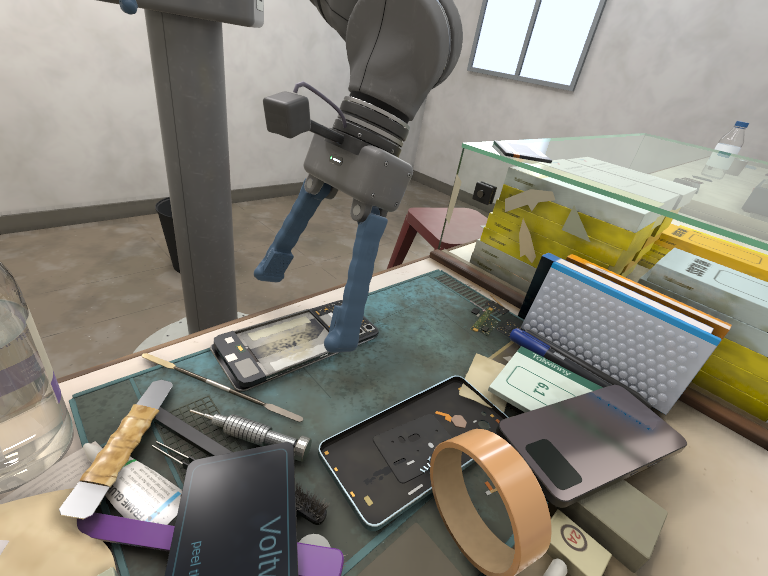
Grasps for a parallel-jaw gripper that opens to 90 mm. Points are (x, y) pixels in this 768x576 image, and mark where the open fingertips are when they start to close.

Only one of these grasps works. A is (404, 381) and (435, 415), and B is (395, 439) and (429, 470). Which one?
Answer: A

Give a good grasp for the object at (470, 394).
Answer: [[387, 400], [403, 419]]

